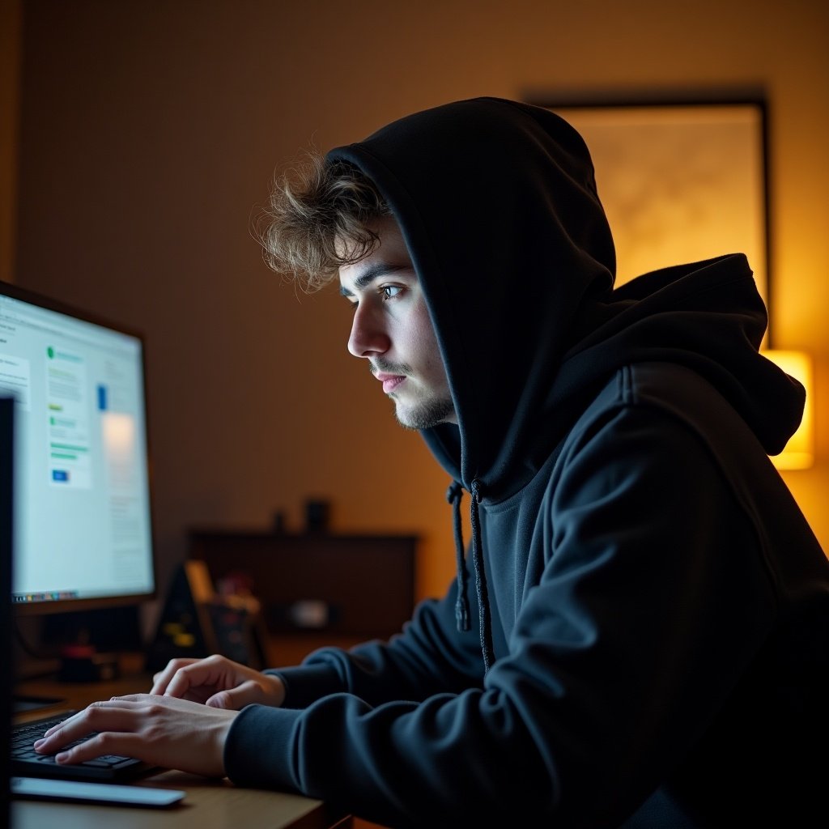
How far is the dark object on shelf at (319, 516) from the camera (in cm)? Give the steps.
Endpoints: (317, 497), (317, 534)
Real span: about 11.2 cm
Span in pixels = 534 - 497 = 37 px
Focal length: about 930 px
Distance from the camera = focal length * real span / span in pixels = 930 * 11.2 / 37 = 281.5 cm
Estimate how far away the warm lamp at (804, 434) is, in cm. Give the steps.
Endpoints: (787, 350), (796, 470)
Real span: about 34.4 cm
Span in pixels = sqrt((796 - 787)^2 + (470 - 350)^2) = 120 px
Distance from the camera = focal length * real span / span in pixels = 930 * 34.4 / 120 = 266.6 cm
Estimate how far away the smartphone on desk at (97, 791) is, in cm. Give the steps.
Endpoints: (10, 787), (183, 800)
Real span: about 14.4 cm
Span in pixels = sqrt((183 - 10)^2 + (800 - 787)^2) = 173 px
Distance from the camera = focal length * real span / span in pixels = 930 * 14.4 / 173 = 77.4 cm
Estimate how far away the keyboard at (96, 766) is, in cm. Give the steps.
Endpoints: (11, 759), (156, 769)
Real span: about 13.0 cm
Span in pixels = sqrt((156 - 11)^2 + (769 - 759)^2) = 145 px
Distance from the camera = focal length * real span / span in pixels = 930 * 13.0 / 145 = 83.4 cm
